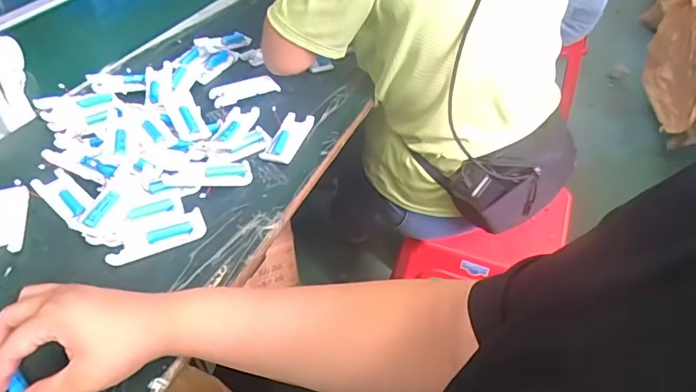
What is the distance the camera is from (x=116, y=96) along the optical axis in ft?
2.34

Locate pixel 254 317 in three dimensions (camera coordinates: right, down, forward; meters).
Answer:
(-0.081, 0.105, 0.413)

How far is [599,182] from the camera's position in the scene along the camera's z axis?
1747 mm

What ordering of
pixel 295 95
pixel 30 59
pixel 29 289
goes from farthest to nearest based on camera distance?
pixel 30 59
pixel 295 95
pixel 29 289

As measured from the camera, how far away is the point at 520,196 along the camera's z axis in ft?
2.51

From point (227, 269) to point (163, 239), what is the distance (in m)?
0.08

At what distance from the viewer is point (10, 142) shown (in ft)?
2.06

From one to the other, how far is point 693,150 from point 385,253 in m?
1.17

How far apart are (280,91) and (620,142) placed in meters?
1.52

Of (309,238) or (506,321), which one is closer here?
(506,321)

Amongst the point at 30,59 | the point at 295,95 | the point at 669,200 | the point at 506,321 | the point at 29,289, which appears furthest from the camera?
the point at 30,59

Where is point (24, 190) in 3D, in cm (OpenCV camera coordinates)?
(-38.5, -0.6, 56.7)

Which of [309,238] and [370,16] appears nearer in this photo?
[370,16]

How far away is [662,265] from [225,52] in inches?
29.32

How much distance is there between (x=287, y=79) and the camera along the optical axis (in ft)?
2.46

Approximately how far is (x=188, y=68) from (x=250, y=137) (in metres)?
0.20

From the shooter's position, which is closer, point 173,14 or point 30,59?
point 30,59

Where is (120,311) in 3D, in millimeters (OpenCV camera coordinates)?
(-189, 96, 396)

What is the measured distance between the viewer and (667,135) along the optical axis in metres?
1.75

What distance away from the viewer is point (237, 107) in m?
0.68

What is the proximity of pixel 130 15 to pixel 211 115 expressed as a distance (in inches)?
28.31

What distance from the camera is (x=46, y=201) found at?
1.881 feet

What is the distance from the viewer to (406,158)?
2.554 feet
